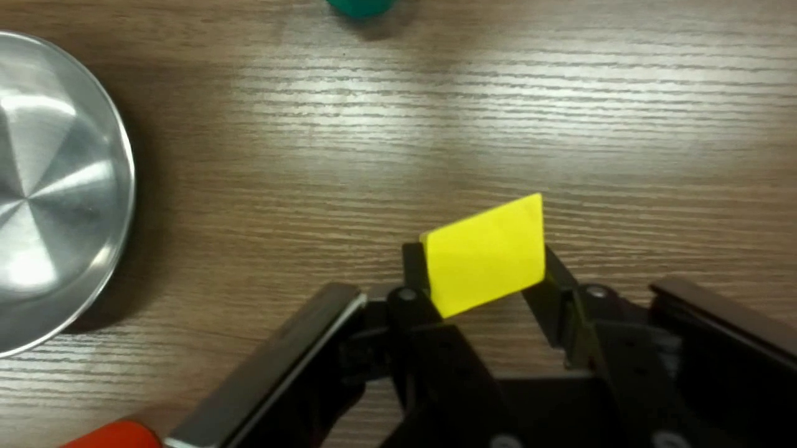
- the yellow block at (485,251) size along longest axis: 3.8 cm
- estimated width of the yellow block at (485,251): 2.6 cm
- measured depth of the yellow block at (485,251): 13.9 cm
